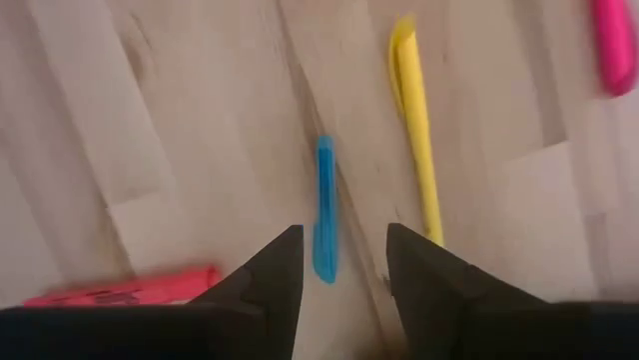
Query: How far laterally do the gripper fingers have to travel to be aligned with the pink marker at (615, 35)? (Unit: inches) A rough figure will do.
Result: 6 in to the right
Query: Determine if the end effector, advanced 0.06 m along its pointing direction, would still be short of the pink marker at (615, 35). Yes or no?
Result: yes
